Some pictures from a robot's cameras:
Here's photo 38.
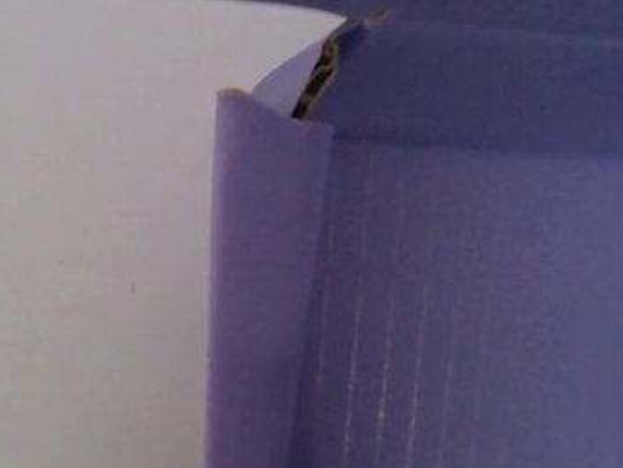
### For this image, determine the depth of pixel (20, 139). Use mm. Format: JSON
{"value_mm": 129}

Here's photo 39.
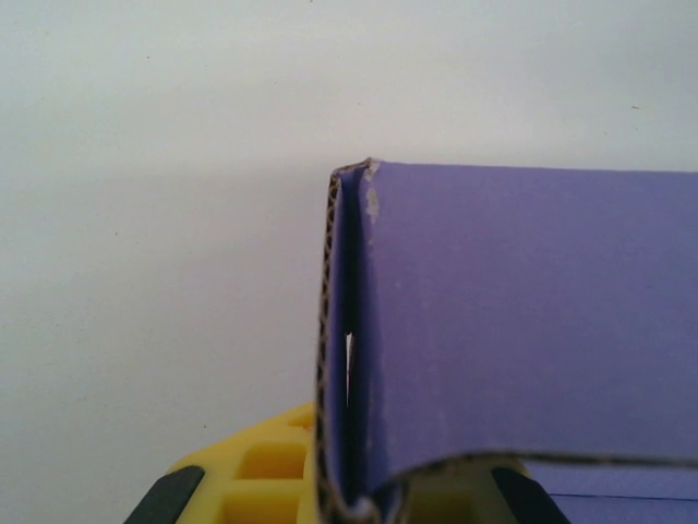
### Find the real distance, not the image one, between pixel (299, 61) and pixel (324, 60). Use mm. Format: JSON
{"value_mm": 16}

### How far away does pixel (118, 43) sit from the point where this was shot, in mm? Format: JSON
{"value_mm": 235}

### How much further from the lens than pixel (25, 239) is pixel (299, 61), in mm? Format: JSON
{"value_mm": 81}

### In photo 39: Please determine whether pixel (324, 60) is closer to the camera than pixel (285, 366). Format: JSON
{"value": false}

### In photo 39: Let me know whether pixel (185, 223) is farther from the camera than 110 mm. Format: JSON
{"value": true}

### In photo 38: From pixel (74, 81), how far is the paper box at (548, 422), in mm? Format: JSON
{"value_mm": 107}

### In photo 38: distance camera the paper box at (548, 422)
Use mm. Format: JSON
{"value_mm": 130}

